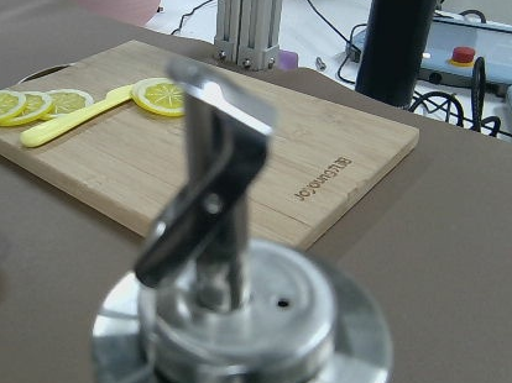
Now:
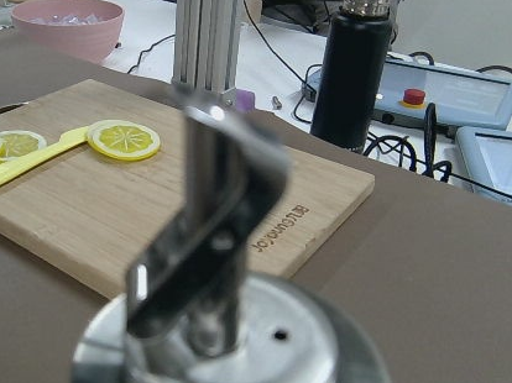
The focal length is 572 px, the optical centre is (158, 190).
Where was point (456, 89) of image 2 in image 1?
[509, 47]
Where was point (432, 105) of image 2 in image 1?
[480, 59]
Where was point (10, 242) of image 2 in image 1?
[61, 193]
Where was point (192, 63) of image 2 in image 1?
[235, 23]
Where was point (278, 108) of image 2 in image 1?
[322, 68]
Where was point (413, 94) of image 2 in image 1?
[462, 52]
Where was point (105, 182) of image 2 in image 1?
[151, 136]
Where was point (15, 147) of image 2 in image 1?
[63, 105]
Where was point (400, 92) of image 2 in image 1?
[448, 50]
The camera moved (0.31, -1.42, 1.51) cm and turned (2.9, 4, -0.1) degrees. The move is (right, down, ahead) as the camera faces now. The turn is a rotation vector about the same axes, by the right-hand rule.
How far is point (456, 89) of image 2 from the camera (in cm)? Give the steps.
In image 1: (509, 47)
Lens distortion: small
With the camera's turn undone = (509, 47) rotated by (-2.9, -4, 0.1) degrees = (453, 83)
Disparity in y = 83 - 89 = -6 px, too small to triangulate
Depth ≈ 89.5 cm
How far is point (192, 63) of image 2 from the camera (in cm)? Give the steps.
In image 1: (235, 23)
Lens distortion: small
With the camera's turn undone = (235, 23) rotated by (-2.9, -4, 0.1) degrees = (194, 55)
Disparity in y = 55 - 63 = -8 px, too small to triangulate
Depth ≈ 59.1 cm
